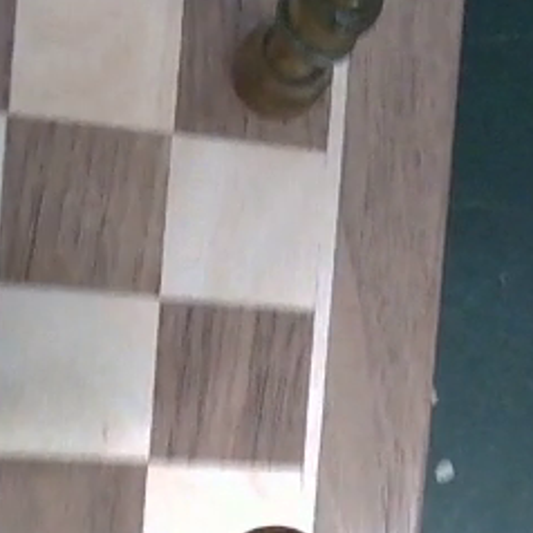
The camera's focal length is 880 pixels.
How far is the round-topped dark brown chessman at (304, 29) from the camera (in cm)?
14.1
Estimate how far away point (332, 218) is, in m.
0.171
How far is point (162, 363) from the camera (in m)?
0.165
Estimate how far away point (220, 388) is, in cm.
16.7
